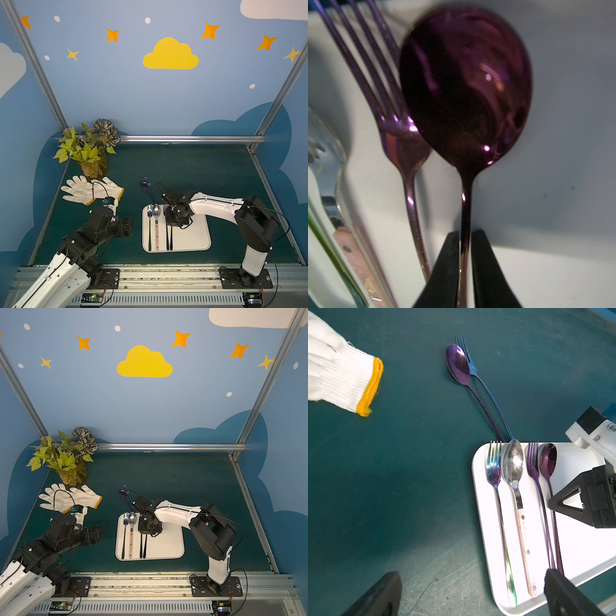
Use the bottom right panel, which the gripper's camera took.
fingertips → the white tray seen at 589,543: 29.9 cm.
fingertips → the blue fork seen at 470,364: 27.8 cm.
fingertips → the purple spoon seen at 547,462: 23.4 cm.
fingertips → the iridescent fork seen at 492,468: 16.3 cm.
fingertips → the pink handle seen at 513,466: 17.4 cm.
